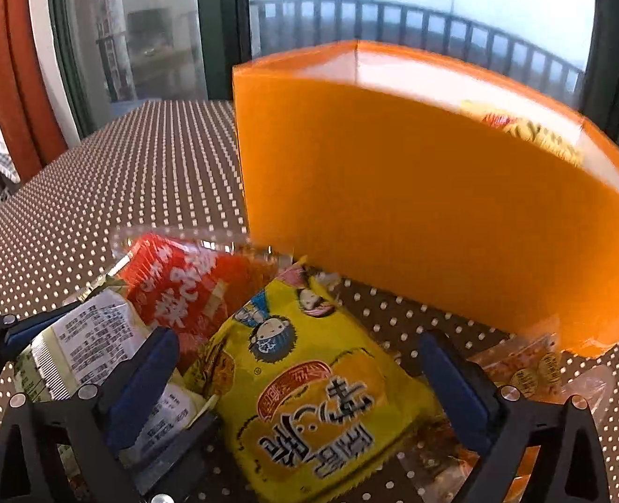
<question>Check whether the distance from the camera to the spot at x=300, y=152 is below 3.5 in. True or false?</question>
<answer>false</answer>
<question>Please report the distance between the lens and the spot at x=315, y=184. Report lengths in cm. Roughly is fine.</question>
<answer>13 cm</answer>
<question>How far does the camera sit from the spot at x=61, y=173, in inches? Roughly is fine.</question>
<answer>11 in</answer>
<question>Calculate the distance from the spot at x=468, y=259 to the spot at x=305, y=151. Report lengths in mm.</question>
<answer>90 mm</answer>
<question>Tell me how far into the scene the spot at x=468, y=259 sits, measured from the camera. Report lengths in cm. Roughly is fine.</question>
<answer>12 cm</answer>
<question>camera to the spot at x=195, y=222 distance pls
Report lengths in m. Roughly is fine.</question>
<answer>0.21 m</answer>
